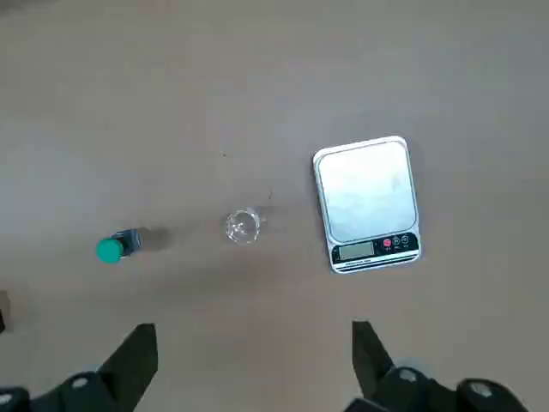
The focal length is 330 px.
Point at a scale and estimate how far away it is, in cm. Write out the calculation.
Position in the image: (364, 182)
Edges: (358, 142), (379, 267)
Span in the image = √((379 − 358)² + (267 − 142)²) = 127 px
Physical span ≈ 20.3 cm
Distance = focal length × physical span / span in the image = 330 × 20.3 / 127 = 52.7 cm
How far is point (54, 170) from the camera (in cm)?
54.9
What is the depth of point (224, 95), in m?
0.528
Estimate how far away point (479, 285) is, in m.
0.553
